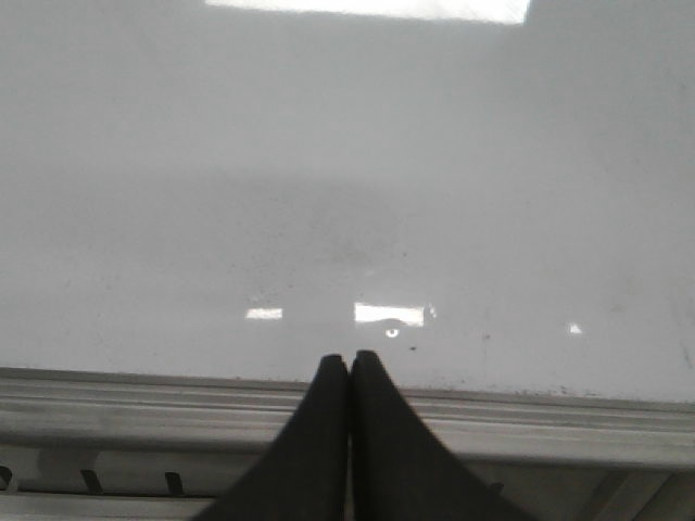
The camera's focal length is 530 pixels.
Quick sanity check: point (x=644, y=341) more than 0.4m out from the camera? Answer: nope
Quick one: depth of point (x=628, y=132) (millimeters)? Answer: approximately 202mm
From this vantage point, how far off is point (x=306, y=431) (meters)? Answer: approximately 0.082m
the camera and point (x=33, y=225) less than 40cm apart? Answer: yep
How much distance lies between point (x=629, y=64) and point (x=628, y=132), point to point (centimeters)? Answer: approximately 2.7cm
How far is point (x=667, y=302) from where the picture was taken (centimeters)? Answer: approximately 19.9cm
